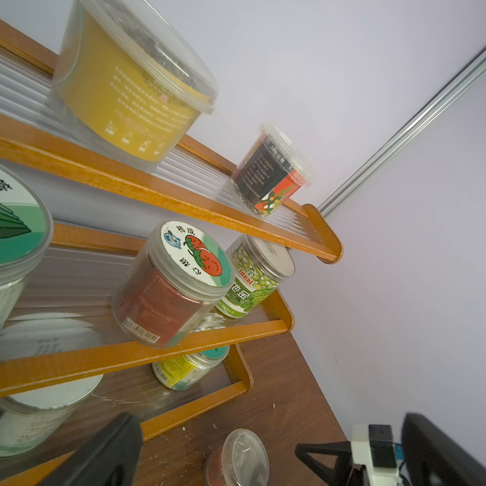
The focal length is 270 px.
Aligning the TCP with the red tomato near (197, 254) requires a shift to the left.
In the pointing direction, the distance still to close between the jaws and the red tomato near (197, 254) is 16 centimeters.
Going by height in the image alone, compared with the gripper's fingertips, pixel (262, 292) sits higher.
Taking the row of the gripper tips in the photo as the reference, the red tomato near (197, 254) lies above it.
